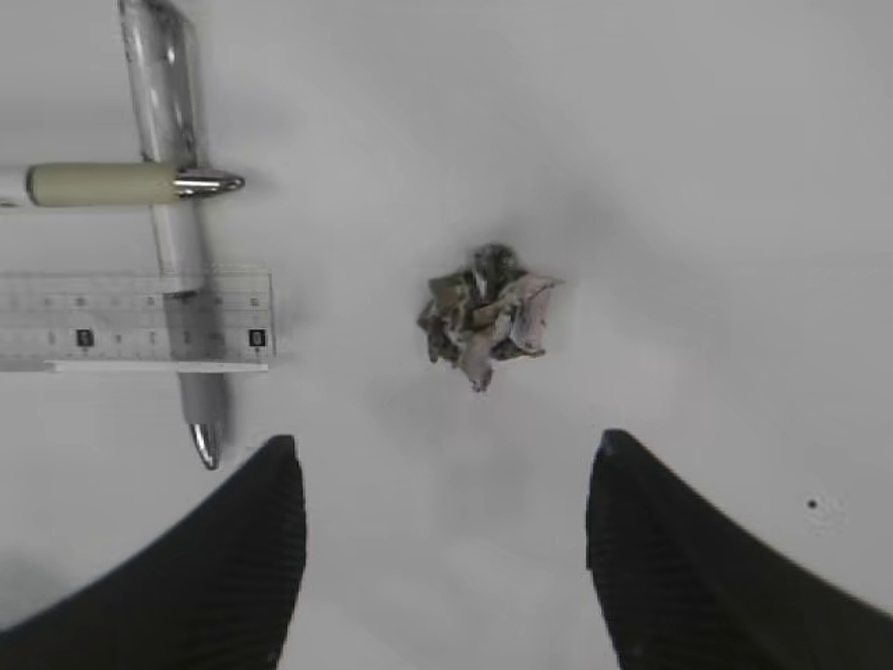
the ruler seen at x=109, y=321 horizontal side vs hand: left
the ruler seen at x=109, y=321 depth along approach from fingertips: 3.3 inches
